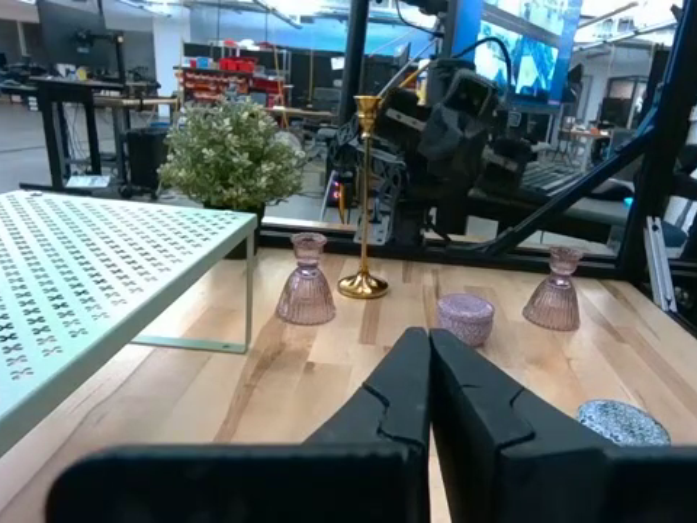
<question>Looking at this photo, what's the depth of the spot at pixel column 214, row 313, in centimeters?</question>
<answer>Around 51.1 cm.</answer>
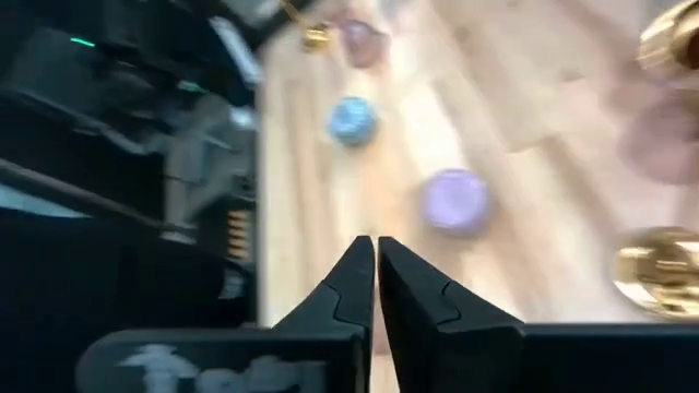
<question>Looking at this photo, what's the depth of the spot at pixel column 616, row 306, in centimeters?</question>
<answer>Around 26.1 cm.</answer>
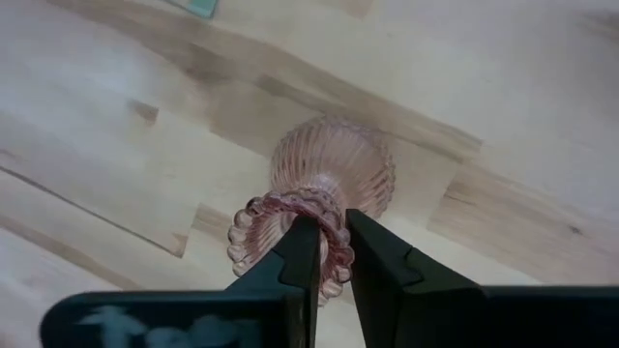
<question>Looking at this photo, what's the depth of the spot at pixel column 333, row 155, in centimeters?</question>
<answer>Around 13.2 cm.</answer>
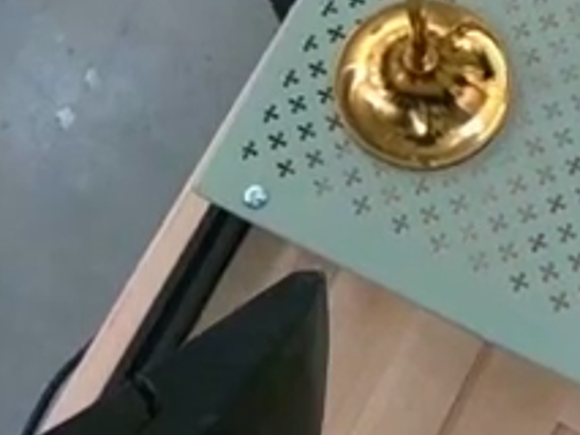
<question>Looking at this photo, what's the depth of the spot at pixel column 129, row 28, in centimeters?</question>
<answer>Around 142.1 cm.</answer>
